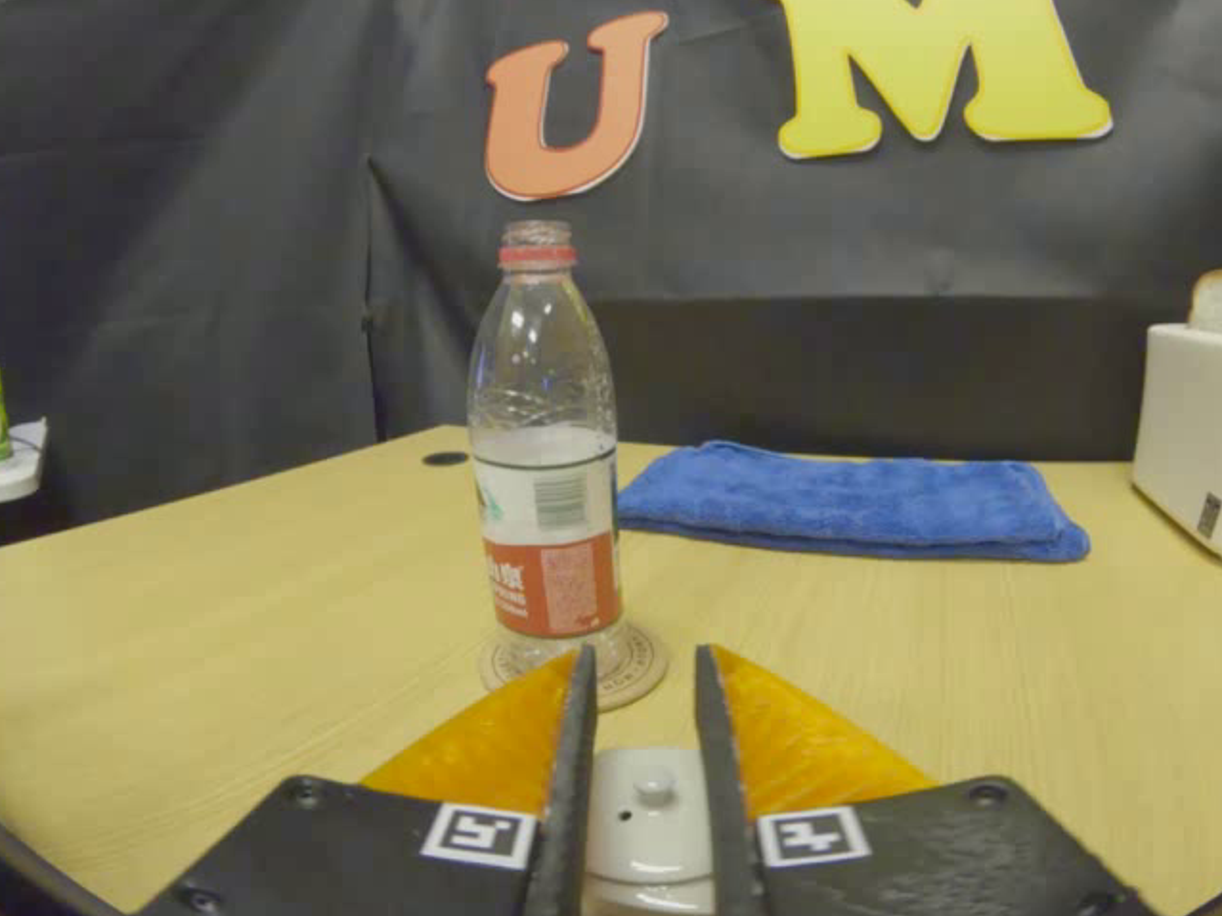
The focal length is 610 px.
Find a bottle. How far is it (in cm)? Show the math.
Pixel: (542, 373)
Endpoints: (473, 466), (614, 454)
Span in pixels = √((614 - 473)² + (466 - 454)²) = 142 px
Actual span ≈ 5.4 cm
Depth = focal length · actual span / span in pixels = 610 · 5.4 / 142 = 23.2 cm
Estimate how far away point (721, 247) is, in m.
0.675
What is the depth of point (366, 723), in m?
0.199
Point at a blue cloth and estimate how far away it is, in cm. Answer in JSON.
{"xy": [899, 507], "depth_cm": 40.3}
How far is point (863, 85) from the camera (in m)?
0.569
